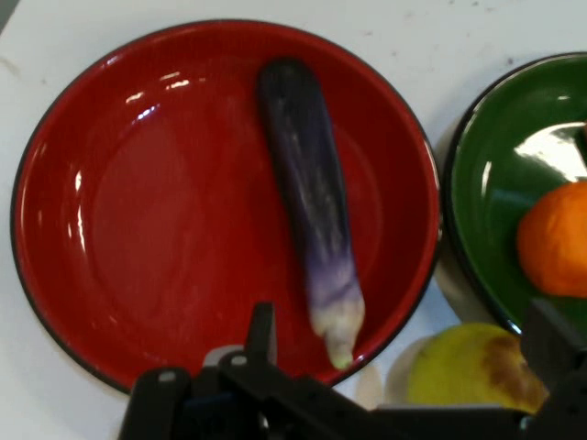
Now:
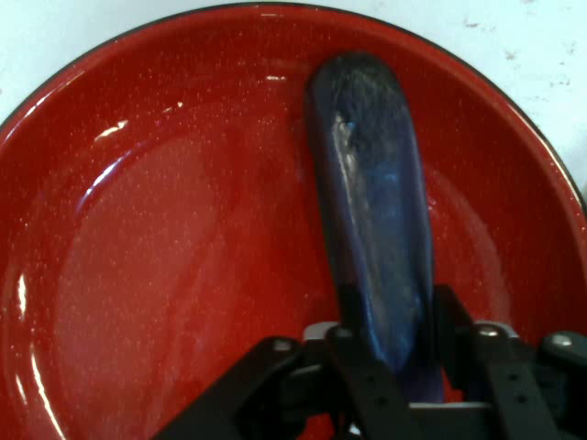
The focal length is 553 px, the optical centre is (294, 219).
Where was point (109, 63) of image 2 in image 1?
[129, 58]
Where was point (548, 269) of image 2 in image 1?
[402, 178]
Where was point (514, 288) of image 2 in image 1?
[384, 193]
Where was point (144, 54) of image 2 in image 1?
[151, 52]
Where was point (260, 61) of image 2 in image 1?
[225, 58]
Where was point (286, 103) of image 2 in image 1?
[244, 84]
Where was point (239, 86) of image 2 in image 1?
[213, 73]
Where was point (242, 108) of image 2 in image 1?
[215, 88]
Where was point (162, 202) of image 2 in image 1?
[164, 147]
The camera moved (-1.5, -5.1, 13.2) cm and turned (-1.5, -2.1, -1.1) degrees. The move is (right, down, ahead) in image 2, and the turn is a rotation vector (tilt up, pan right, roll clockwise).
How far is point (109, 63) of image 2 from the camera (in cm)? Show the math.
Match in image 1: (129, 58)
Lens distortion: small
With the camera's turn undone = (129, 58) rotated by (1.5, 2.1, 1.1) degrees = (153, 41)
Shift in x = 153 - 109 = 44 px
Pixels from centre = 153 - 294 = -141 px
Depth = (focal length × move right - pixels from centre × move ahead) / shift = (553 × (-1.5) - (-141) × 13.2) / 44 = (-829.5 - (-1861.2)) / 44 = 1031.7 / 44 = 23.4 cm
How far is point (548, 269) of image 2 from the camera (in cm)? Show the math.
Match in image 1: (402, 178)
Lens distortion: small
With the camera's turn undone = (402, 178) rotated by (1.5, 2.1, 1.1) degrees = (424, 165)
Shift in x = 424 - 548 = -124 px
Pixels from centre = 424 - 294 = 130 px
Depth = (focal length × move right - pixels from centre × move ahead) / shift = (553 × (-1.5) - 130 × 13.2) / (-124) = (-829.5 - 1716) / (-124) = -2545.5 / (-124) = 20.5 cm
